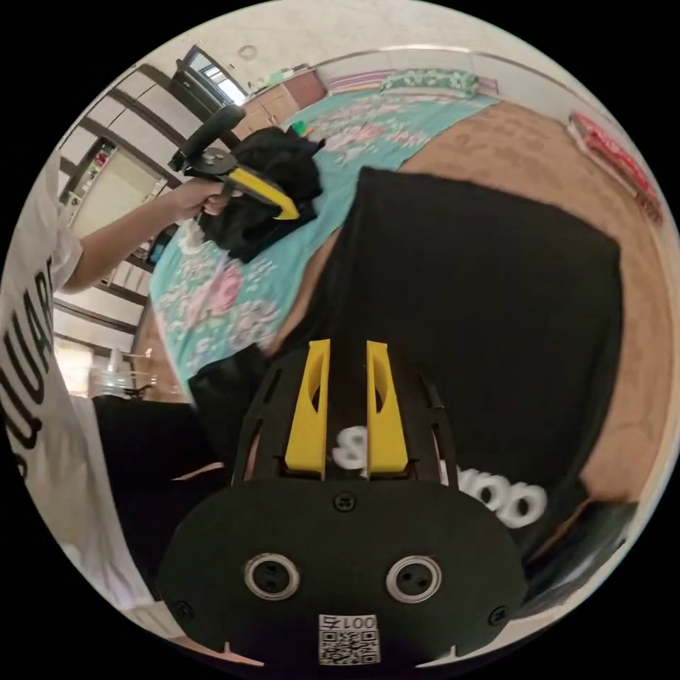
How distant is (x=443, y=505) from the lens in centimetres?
4.1

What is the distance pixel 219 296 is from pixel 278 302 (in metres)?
0.22

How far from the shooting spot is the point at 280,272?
38.6 centimetres

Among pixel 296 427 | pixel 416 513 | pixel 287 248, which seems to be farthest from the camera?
pixel 287 248

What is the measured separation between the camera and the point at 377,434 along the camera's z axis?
69mm

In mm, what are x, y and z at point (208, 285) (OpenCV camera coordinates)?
(-391, -181, 490)

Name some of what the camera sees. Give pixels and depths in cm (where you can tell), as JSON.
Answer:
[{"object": "white printed shirt", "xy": [35, 354]}, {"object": "black t-shirt", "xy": [482, 297]}, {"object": "folded red quilt", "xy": [616, 156]}, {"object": "teal floral sheet", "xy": [212, 297], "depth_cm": 46.4}, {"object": "brown mat", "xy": [538, 142]}]

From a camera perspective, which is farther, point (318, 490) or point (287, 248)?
point (287, 248)

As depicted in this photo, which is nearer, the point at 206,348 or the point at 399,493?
the point at 399,493

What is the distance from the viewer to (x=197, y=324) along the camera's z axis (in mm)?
467

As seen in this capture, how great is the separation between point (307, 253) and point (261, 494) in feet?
1.31

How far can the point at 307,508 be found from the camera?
43 millimetres

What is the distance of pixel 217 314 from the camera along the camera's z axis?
0.44 meters

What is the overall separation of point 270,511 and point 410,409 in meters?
0.06

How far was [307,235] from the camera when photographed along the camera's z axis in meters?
0.38

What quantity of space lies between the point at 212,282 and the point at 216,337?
189 millimetres

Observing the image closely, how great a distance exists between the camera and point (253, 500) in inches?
1.69

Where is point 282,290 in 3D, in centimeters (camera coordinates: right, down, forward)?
(-11.7, -11.2, 37.2)
